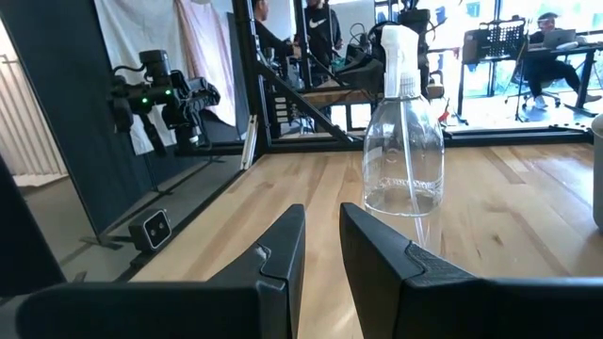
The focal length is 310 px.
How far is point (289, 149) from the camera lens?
0.83m

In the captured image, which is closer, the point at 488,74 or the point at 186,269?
the point at 186,269

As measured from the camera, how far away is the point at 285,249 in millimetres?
71

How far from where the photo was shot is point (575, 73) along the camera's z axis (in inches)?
124.58

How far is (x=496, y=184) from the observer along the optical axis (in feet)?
1.70

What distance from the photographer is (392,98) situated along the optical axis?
28.0cm

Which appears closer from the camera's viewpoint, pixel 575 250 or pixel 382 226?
pixel 382 226

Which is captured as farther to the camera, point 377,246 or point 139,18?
point 139,18

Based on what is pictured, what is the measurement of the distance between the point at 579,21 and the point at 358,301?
13.986 feet

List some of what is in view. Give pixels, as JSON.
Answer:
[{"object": "standing person", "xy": [324, 34]}]

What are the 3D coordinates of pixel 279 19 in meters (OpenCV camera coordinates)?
(-0.195, -1.376, 2.845)

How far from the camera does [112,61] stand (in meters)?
2.06

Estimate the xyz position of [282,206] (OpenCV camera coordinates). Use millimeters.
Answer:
(-31, 68, 531)

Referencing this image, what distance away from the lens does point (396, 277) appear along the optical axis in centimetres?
6.4

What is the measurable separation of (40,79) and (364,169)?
2279mm

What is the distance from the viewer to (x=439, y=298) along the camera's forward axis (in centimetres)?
5.0

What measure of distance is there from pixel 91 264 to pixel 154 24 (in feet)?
5.74

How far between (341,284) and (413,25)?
0.49m
